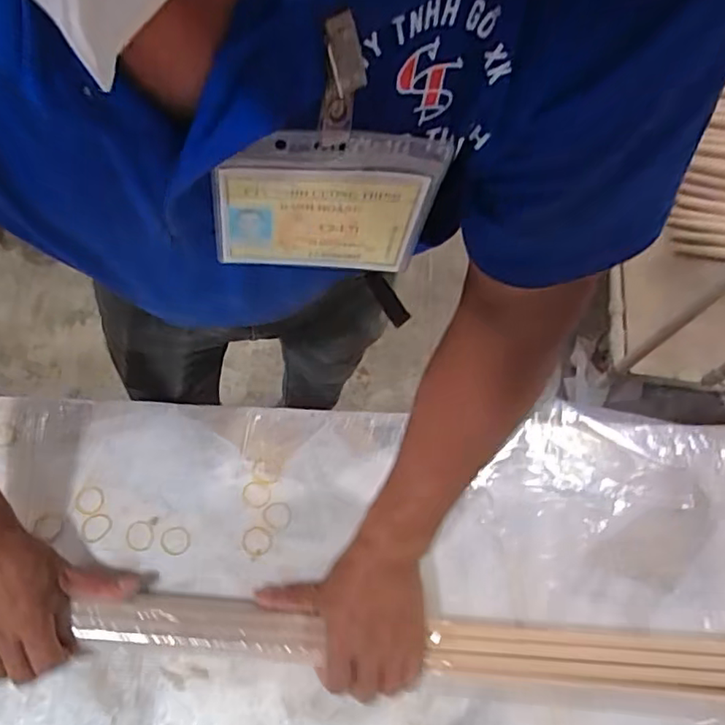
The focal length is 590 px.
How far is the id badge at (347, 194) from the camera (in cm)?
27.1
